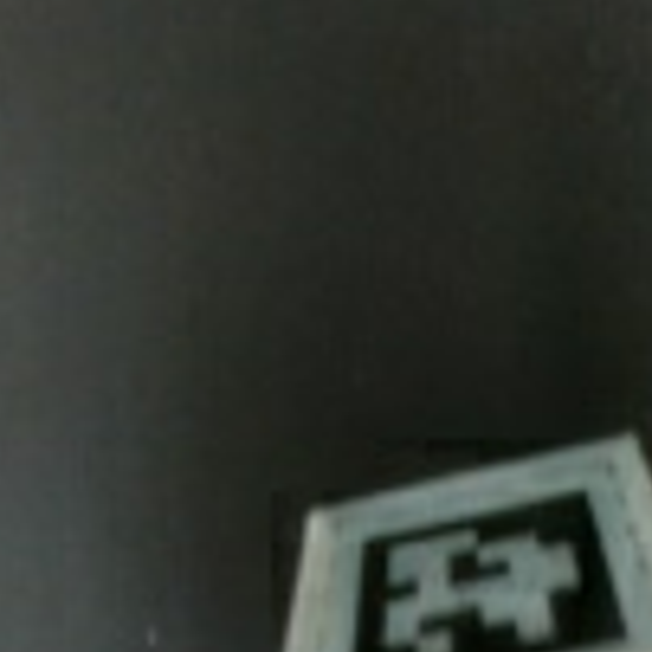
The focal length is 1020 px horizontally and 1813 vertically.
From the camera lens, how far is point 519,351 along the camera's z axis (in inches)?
3.63

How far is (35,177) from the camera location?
0.094 m

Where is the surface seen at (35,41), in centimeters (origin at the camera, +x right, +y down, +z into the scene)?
(-2.5, -1.4, 9.2)

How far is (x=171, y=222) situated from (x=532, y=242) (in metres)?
0.033

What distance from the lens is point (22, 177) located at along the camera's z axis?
0.094m

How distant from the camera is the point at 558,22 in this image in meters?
0.089

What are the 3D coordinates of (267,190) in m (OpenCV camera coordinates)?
(-0.005, -0.007, 0.092)

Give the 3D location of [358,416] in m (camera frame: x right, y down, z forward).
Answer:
(0.003, 0.005, 0.094)

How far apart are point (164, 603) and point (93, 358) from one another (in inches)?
0.58

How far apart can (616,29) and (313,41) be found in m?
0.026

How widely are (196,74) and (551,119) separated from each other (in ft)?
0.103

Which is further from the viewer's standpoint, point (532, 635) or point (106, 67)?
point (106, 67)

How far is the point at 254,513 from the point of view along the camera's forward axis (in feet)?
0.314

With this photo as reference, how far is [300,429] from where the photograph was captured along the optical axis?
9.5 centimetres

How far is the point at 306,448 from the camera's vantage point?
0.311ft

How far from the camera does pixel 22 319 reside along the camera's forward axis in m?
0.095

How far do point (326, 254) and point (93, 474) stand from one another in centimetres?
2.5

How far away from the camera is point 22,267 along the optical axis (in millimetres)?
95
